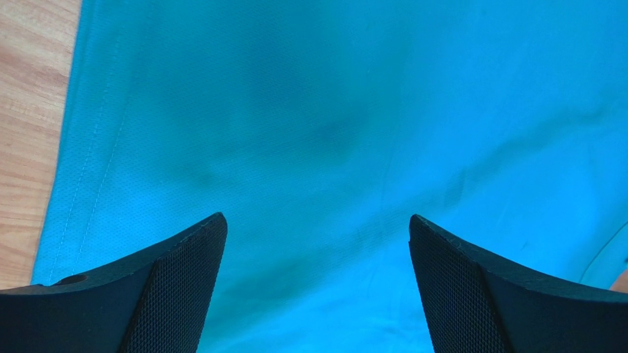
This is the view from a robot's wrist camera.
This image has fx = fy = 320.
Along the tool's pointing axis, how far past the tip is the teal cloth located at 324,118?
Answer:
0.054m
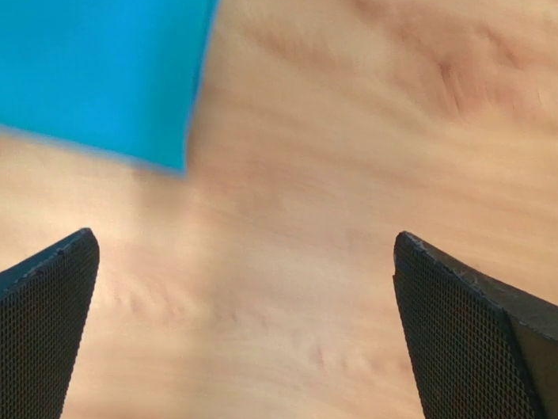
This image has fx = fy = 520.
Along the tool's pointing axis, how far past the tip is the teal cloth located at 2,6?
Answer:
0.147m
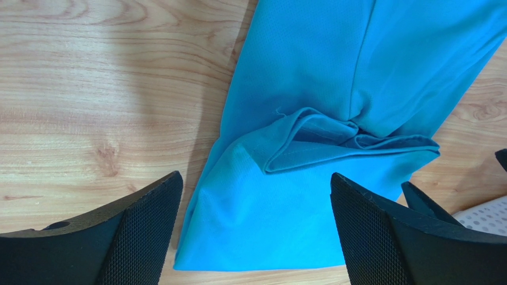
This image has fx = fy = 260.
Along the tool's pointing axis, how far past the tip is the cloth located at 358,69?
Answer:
0.081m
